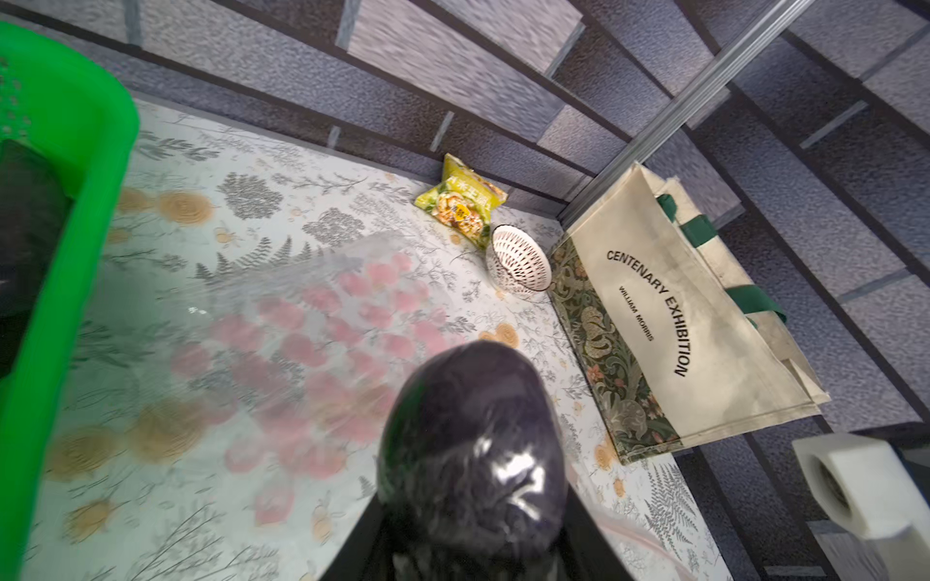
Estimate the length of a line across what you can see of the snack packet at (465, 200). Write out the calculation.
Physical size ≈ 9.2 cm
Edges: (449, 225), (481, 178)
Size in the image = sqrt((481 - 449)^2 + (225 - 178)^2) = 57 px
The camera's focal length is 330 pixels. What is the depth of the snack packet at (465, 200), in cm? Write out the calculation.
Distance from the camera = focal length * physical size / size in the image = 330 * 9.2 / 57 = 53.3 cm
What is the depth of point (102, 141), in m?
0.208
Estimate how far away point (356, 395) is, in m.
0.311
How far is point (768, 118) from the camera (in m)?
0.531
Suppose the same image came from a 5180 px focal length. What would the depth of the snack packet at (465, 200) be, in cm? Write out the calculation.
Distance from the camera = focal length * physical size / size in the image = 5180 * 9.2 / 57 = 836.1 cm
